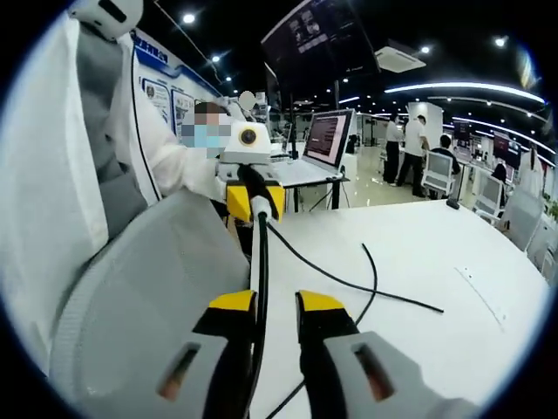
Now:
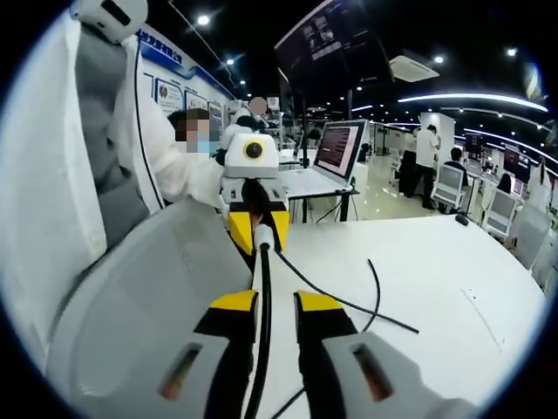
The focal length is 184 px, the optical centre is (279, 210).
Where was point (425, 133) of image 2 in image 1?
[414, 123]
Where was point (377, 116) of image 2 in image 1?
[365, 107]
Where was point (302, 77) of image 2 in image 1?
[289, 70]
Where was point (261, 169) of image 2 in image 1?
[255, 155]
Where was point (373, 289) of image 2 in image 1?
[369, 271]
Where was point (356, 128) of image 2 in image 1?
[343, 117]
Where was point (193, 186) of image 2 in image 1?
[188, 177]
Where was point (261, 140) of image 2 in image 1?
[254, 127]
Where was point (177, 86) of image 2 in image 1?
[164, 86]
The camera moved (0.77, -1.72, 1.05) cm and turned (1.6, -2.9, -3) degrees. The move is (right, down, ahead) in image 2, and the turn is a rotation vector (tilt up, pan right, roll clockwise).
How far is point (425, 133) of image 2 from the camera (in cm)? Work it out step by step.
In image 1: (414, 123)
Lens distortion: too large to triangulate
Depth by eye: about 231.0 cm
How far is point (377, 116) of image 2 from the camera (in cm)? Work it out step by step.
In image 1: (365, 107)
Lens distortion: too large to triangulate
Depth by eye: about 465.9 cm
